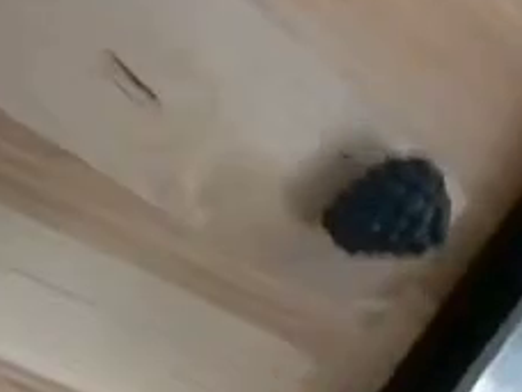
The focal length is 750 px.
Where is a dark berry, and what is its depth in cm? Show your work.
Location: (385, 205)
Endpoints: (326, 206), (452, 206)
Size in the image = 452 - 326 = 126 px
Physical size ≈ 2.8 cm
Depth = focal length · physical size / size in the image = 750 · 2.8 / 126 = 16.7 cm
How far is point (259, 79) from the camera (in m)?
0.153
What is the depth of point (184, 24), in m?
0.143
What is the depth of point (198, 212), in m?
0.159
